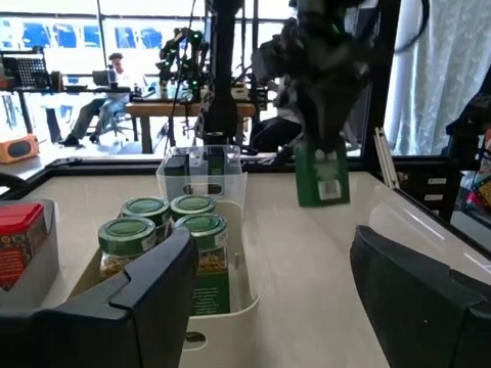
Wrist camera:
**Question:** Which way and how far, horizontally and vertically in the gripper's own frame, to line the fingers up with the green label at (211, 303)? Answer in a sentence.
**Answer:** The gripper should go 38 millimeters to the left and 139 millimeters down.

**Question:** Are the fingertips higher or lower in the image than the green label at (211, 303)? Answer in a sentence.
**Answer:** In the image, the fingertips appear higher than the green label at (211, 303).

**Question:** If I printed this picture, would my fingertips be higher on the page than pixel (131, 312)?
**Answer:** Yes.

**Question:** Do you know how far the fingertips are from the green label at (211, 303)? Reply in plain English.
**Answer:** Straight-line range from the fingertips to the green label at (211, 303): 203 millimeters.

